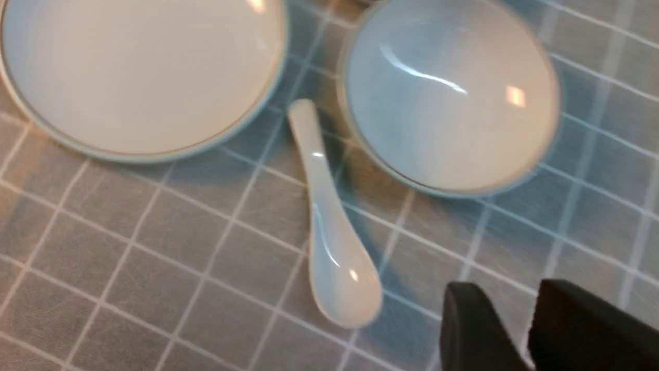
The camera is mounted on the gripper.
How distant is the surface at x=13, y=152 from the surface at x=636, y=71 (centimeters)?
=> About 40.7 cm, straight-line.
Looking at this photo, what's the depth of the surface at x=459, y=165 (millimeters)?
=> It's roughly 283 mm from the lens.
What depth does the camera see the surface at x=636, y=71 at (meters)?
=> About 0.320 m.
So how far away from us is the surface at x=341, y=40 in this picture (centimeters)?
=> The surface at x=341, y=40 sits about 31.6 cm away.
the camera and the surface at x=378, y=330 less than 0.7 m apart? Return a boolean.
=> true
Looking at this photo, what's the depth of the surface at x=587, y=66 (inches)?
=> Looks like 12.6 in.
